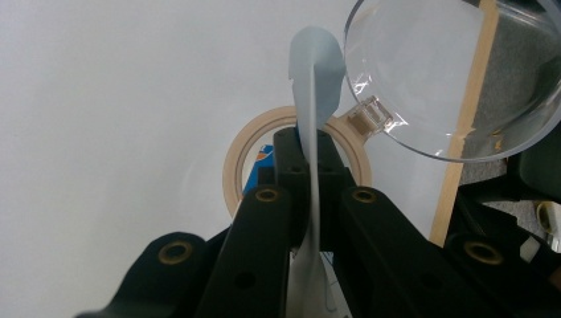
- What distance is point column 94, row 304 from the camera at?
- about 8.5 inches
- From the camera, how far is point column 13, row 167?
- about 8.6 inches
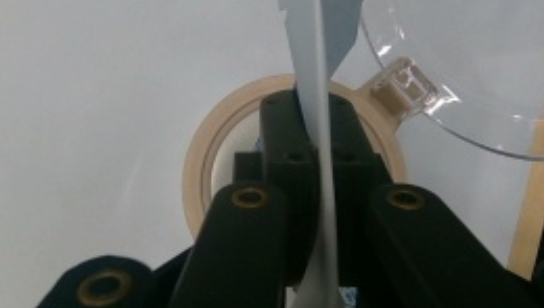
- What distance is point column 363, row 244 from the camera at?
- about 3.2 inches
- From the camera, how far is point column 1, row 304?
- about 9.1 inches
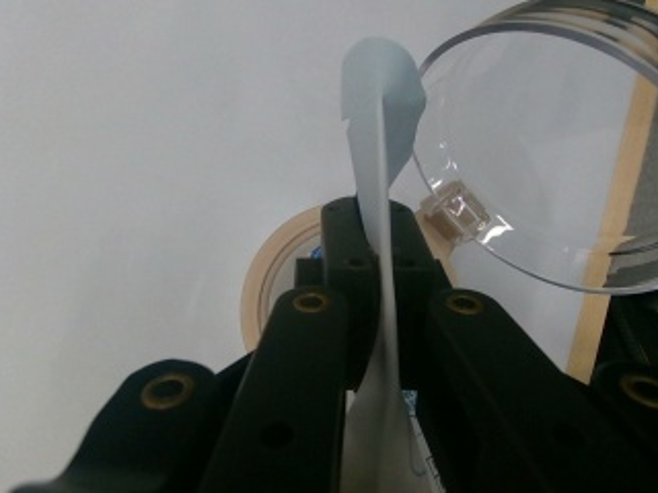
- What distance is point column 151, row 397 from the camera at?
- about 2.4 inches
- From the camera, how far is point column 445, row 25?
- about 10.8 inches
